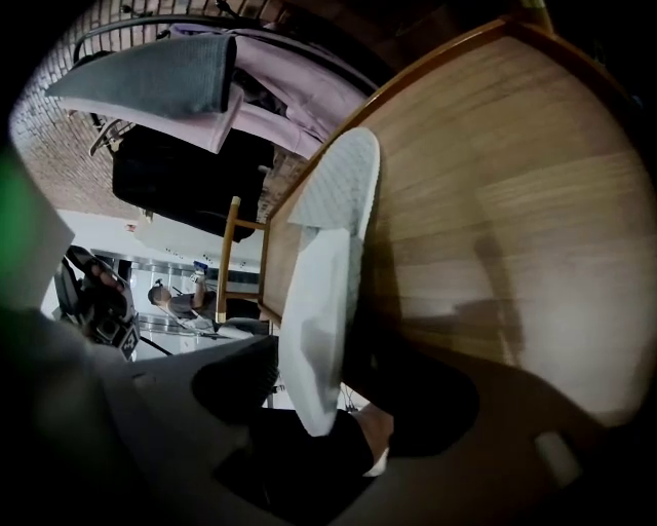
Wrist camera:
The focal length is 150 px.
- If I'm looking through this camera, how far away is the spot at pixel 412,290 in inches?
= 3.7
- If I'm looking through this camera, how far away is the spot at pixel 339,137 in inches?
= 6.5
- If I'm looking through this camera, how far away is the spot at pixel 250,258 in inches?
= 67.6
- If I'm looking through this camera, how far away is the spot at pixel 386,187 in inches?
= 4.6
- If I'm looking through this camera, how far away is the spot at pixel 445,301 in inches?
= 3.0
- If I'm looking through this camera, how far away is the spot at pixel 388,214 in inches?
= 4.5
